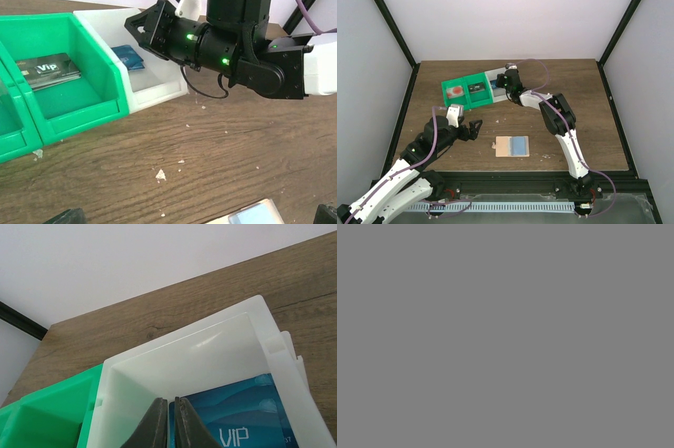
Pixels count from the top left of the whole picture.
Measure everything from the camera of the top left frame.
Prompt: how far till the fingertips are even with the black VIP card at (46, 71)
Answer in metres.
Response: 0.312 m from the fingertips.

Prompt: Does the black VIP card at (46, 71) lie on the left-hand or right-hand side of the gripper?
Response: Looks like left.

